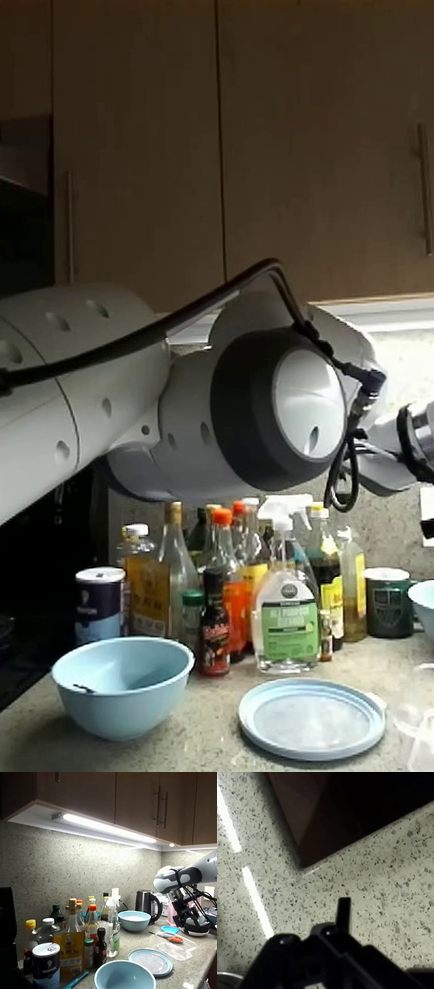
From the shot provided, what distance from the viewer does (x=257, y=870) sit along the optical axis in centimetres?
32.5

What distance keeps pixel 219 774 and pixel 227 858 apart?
0.341ft

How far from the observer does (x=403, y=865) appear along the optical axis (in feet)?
0.85

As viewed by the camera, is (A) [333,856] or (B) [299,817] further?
(B) [299,817]

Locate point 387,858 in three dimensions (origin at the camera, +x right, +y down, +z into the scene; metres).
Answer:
(0.062, -0.022, 0.267)

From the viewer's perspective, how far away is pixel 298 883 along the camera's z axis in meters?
0.30

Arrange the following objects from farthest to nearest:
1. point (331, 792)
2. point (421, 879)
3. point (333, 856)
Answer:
point (331, 792) → point (333, 856) → point (421, 879)

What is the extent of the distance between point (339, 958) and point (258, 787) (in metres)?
0.28

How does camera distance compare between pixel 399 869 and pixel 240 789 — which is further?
pixel 240 789

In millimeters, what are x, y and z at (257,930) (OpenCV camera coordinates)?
(-75, 57, 322)

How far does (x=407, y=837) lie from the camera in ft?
0.85

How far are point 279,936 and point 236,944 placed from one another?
23.7 centimetres

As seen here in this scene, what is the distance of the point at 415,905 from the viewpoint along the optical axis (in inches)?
9.96

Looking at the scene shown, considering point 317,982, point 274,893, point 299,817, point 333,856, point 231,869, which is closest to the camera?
point 317,982

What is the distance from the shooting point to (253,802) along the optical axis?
13.11 inches

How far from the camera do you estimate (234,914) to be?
1.098 ft

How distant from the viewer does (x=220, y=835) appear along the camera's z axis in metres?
0.35

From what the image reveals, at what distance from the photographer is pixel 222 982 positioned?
288mm

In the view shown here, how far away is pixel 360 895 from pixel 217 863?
181 mm

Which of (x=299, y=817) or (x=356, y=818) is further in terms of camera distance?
(x=356, y=818)

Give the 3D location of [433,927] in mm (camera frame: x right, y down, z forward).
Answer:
(102, 44, 246)

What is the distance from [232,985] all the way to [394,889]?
18.8 cm

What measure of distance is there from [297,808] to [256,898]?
0.20m
